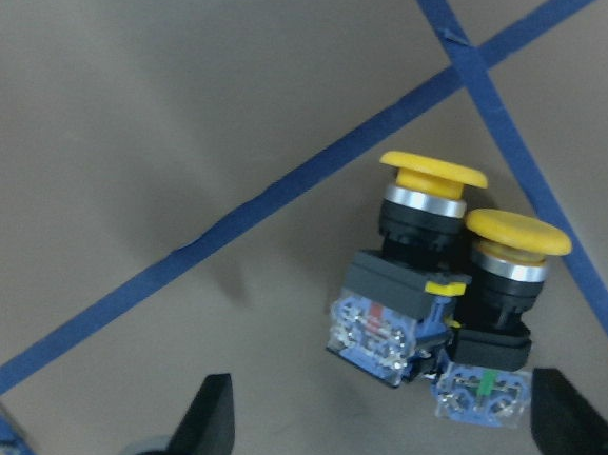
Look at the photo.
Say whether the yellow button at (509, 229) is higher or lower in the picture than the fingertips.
Higher.
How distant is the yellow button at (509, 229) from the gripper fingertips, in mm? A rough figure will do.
71 millimeters.
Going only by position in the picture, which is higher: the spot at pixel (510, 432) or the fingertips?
The fingertips.
